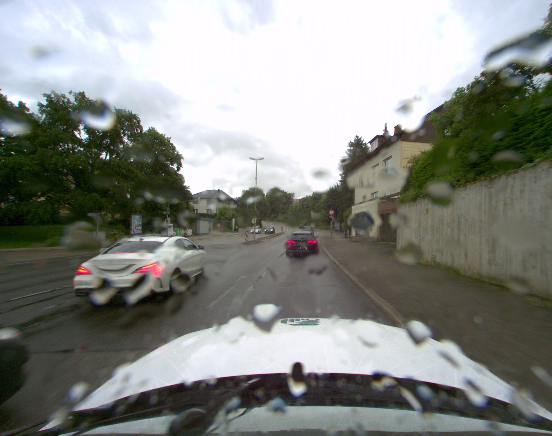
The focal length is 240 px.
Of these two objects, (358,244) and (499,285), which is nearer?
(499,285)

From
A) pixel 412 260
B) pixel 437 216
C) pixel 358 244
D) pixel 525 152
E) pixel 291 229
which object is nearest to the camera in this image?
pixel 525 152

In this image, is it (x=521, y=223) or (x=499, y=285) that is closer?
(x=521, y=223)

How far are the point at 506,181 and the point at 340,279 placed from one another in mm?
4690

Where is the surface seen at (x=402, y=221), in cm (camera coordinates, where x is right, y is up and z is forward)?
(617, -19, 1104)

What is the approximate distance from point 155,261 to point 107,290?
0.98m

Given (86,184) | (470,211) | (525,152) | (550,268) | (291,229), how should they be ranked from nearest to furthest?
(550,268) → (525,152) → (470,211) → (291,229) → (86,184)

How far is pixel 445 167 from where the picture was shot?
8532 millimetres

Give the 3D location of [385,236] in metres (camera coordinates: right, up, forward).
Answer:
(8.90, -1.51, 18.38)

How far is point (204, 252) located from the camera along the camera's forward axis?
825 centimetres

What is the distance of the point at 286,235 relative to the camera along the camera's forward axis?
502 inches

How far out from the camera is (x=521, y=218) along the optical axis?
4679mm

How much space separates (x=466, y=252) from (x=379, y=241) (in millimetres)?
11940

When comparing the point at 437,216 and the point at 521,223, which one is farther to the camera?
the point at 437,216

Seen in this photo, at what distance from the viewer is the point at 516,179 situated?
4870mm

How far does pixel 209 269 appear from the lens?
28.7 feet

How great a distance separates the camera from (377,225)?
1904 cm

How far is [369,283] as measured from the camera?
5781 mm

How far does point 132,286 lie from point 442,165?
10.6 metres

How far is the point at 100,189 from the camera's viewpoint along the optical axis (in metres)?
28.7

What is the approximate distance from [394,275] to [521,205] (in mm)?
3256

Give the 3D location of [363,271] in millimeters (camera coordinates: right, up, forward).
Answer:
(2871, -1718, 7393)

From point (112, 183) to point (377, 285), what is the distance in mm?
31228
